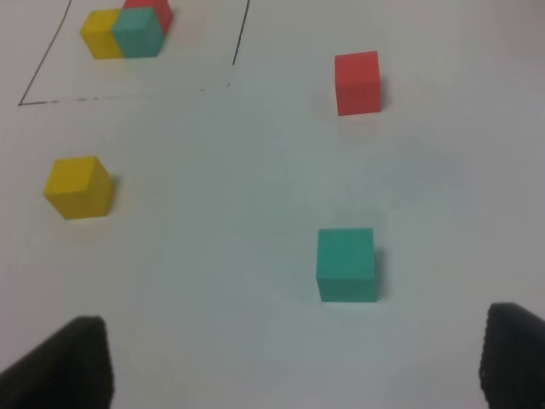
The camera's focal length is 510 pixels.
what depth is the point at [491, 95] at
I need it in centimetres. approximately 48.1 cm
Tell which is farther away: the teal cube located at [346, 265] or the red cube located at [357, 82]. the red cube
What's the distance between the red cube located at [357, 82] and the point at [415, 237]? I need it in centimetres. approximately 15.3 cm
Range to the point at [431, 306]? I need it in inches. approximately 14.7 in
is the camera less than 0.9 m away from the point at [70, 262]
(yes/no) yes
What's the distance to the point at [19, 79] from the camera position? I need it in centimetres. approximately 63.3 cm
